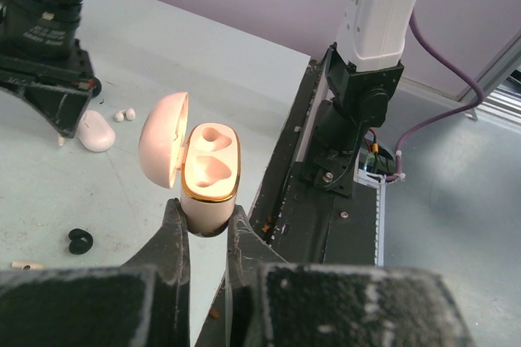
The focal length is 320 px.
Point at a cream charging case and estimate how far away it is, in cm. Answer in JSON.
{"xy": [205, 159], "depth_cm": 12.7}
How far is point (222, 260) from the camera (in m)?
0.325
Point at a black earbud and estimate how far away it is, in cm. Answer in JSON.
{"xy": [80, 239], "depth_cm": 30.7}
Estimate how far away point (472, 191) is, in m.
0.466
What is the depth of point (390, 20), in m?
0.306
